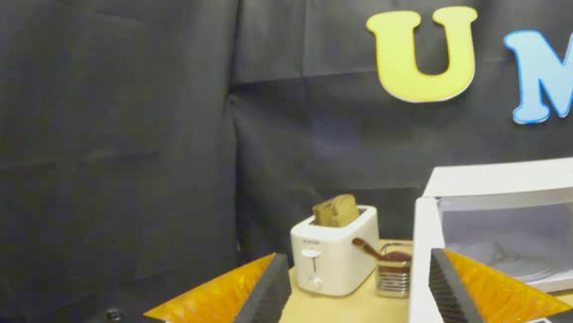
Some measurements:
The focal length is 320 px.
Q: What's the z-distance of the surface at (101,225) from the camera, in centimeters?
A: 73 centimeters or so.
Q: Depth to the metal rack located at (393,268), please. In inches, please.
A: It's 23 inches away.
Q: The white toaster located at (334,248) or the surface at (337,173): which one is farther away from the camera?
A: It's the surface at (337,173).
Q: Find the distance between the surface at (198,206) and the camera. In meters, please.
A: About 0.97 meters.
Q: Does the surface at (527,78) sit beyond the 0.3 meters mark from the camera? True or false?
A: True.
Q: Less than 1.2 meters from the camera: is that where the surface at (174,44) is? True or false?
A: True.
